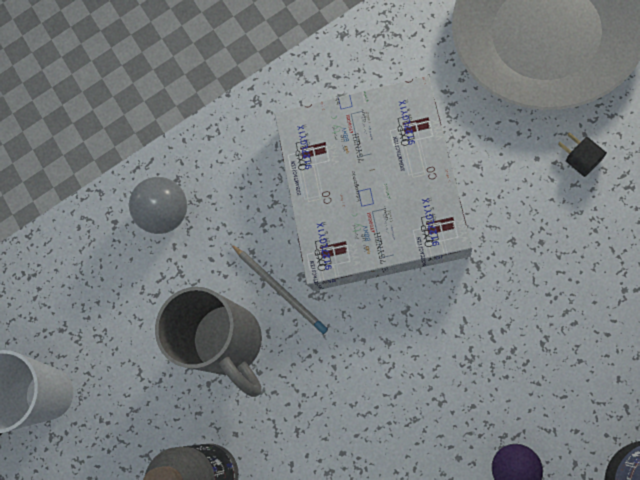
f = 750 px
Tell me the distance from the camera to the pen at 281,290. The pen at 281,290 sits about 72.0 centimeters away.
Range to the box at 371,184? Maybe 69.8 centimeters.
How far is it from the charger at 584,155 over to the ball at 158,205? That's roughly 40.1 centimeters.
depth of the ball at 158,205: I'd estimate 71.0 centimeters.
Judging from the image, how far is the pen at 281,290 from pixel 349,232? Best guess: 9.0 centimeters.
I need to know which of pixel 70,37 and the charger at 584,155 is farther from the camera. Probably pixel 70,37.
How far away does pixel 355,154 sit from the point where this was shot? Somewhere near 70.7 centimeters.
